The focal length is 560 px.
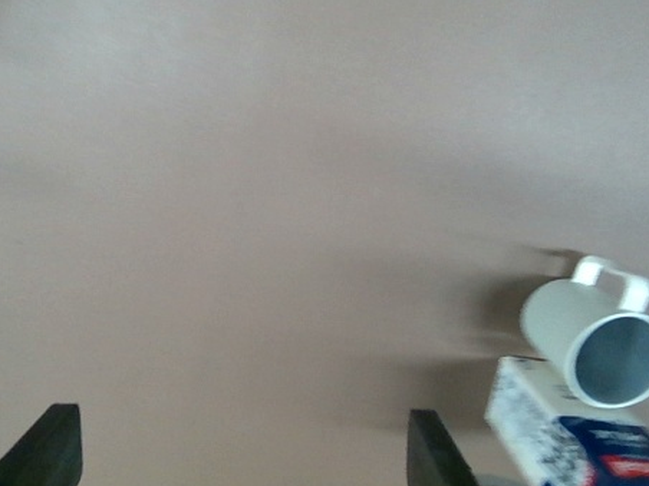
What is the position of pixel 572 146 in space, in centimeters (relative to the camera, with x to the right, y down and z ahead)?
(22.2, -8.7, 51.7)

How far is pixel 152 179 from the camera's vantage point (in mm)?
494

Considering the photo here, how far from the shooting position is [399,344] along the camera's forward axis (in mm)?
554

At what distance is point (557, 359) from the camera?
1.590 ft

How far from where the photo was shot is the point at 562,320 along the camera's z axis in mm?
492

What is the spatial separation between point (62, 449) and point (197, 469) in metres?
0.481

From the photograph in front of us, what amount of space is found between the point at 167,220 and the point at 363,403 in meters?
0.267

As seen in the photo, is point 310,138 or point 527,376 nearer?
point 310,138

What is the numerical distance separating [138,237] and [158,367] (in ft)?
0.439

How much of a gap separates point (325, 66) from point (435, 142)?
120mm

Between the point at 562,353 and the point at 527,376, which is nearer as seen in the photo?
the point at 562,353

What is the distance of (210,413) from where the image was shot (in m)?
0.558

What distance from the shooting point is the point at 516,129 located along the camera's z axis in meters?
0.509

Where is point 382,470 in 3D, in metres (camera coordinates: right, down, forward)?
(0.059, 0.237, 0.589)

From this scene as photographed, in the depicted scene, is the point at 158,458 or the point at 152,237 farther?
the point at 158,458

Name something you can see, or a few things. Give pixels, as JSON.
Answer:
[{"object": "cup", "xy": [599, 340]}]

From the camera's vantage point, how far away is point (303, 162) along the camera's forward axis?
1.644ft

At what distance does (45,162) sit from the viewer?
1.583 feet
